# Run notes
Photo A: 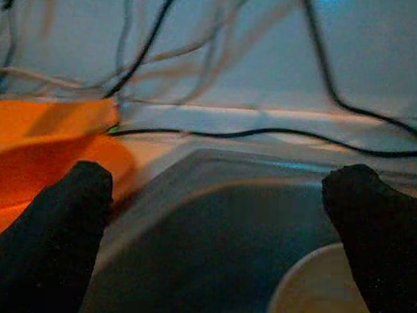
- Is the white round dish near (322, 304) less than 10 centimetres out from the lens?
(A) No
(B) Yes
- (A)
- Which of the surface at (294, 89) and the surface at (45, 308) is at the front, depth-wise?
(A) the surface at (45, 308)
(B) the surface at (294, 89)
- (A)
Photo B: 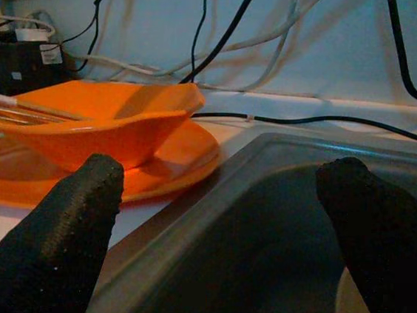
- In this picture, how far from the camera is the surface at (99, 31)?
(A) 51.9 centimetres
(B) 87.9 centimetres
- (A)
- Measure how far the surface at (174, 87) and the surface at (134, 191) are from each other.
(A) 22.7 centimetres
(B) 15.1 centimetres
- (B)
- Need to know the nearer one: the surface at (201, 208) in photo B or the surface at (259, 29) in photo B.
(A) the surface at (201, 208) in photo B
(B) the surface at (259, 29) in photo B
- (A)
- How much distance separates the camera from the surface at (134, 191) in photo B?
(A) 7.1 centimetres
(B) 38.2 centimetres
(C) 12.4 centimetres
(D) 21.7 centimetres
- (D)
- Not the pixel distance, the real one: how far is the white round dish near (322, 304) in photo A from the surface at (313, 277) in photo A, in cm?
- 2.6 centimetres
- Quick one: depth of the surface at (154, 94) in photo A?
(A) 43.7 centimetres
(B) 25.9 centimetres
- (A)
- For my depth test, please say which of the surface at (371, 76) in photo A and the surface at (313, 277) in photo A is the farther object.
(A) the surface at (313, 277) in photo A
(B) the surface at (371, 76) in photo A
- (B)
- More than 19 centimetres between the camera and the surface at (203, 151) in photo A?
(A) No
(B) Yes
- (B)
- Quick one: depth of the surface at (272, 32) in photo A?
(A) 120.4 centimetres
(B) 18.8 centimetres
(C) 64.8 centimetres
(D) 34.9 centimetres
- (D)
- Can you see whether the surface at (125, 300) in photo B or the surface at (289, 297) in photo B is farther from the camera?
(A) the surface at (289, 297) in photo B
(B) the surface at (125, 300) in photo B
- (A)
